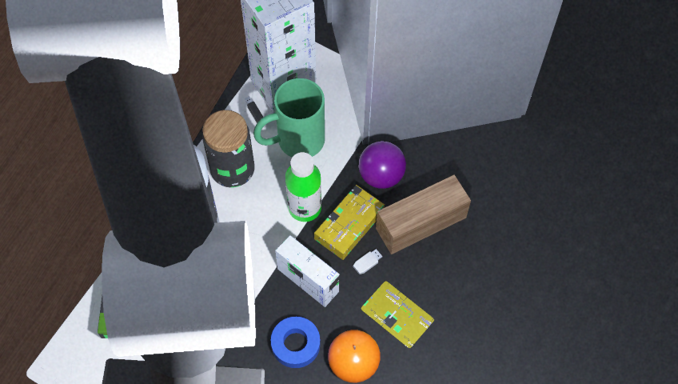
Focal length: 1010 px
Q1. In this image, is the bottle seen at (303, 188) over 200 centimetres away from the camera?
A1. no

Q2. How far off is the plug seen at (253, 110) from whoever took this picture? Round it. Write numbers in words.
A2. one hundred forty-nine centimetres

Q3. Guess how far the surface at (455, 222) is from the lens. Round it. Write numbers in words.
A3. one hundred forty-two centimetres

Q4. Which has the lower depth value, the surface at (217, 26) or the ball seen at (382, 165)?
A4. the ball seen at (382, 165)

